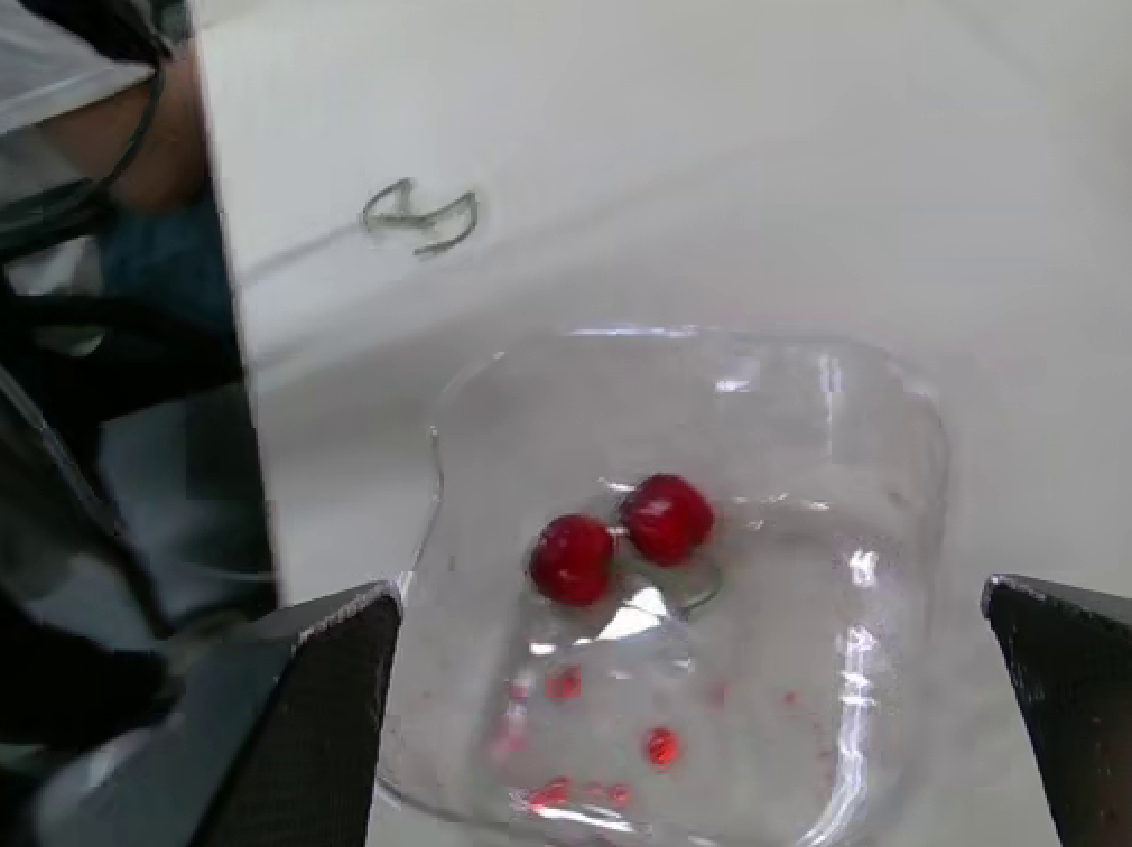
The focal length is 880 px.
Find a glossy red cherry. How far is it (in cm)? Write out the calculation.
Location: (568, 568)
Edges: (571, 516), (571, 606)
Size in pixels = 606 - 516 = 90 px
Physical size ≈ 3.0 cm
Distance = focal length * physical size / size in pixels = 880 * 3.0 / 90 = 29.3 cm
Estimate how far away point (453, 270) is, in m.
0.404
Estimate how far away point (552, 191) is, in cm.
42.0
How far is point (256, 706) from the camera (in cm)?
6.6
